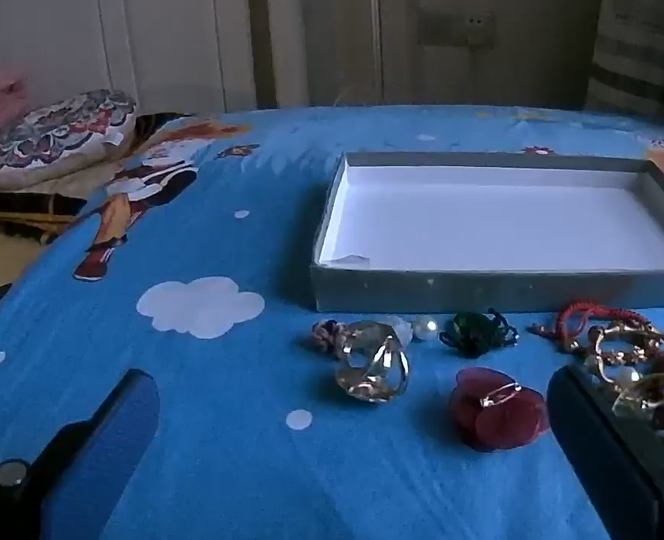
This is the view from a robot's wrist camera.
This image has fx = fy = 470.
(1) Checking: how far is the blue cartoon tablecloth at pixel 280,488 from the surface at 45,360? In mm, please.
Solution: 182 mm
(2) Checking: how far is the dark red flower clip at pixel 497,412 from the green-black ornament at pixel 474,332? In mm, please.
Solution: 66 mm
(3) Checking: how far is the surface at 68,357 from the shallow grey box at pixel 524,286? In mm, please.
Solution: 283 mm
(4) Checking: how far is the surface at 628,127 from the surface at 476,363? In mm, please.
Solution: 503 mm
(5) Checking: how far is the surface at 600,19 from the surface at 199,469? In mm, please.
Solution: 963 mm
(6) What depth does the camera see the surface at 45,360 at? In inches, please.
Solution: 10.3 in
